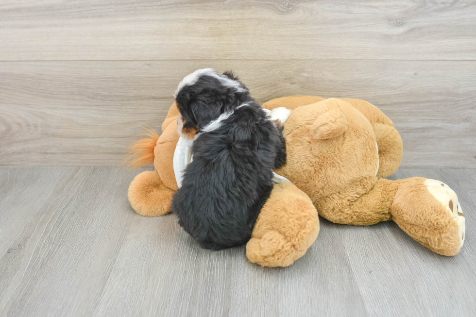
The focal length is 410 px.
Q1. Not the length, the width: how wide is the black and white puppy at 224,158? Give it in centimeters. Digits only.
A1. 13.8

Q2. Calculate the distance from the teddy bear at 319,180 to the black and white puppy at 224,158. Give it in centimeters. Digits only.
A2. 16.1

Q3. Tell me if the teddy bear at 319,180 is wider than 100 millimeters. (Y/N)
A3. Y

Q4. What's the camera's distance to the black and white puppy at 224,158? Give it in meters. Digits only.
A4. 0.564

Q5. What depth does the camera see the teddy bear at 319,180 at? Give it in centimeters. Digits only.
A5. 62.9

